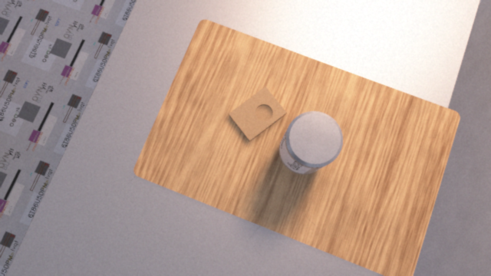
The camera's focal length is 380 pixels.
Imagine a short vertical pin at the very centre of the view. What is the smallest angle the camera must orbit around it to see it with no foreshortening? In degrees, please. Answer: 79
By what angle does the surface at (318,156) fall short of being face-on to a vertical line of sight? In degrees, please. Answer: 0
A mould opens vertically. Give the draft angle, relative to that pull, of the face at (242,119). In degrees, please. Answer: 90
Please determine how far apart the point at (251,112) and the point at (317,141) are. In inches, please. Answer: 6
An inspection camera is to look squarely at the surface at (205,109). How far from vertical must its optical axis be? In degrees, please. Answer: 0
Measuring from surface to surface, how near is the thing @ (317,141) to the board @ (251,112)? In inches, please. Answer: 1
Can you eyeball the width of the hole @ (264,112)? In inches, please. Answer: 1
